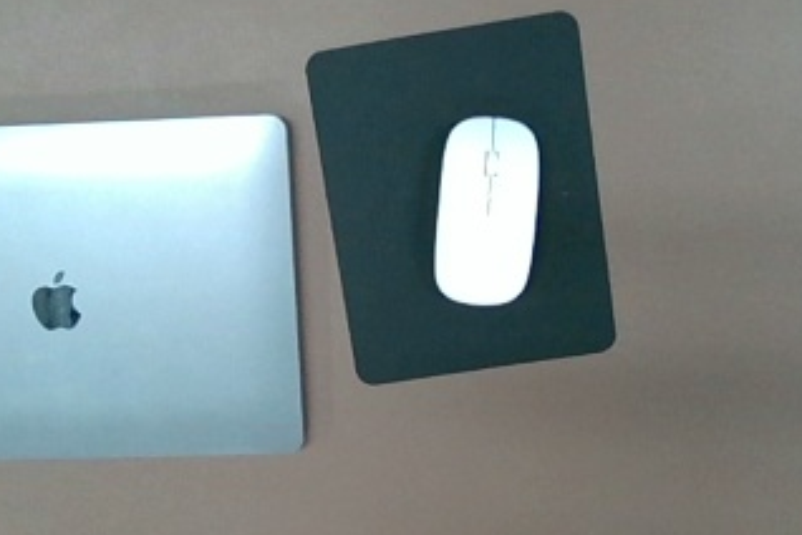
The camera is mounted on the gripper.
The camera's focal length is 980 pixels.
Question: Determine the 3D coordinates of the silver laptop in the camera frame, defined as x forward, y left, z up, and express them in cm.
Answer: (61.0, 20.9, 0.8)

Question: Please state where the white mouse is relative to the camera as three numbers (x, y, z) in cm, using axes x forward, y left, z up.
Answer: (56.8, -6.5, 8.7)

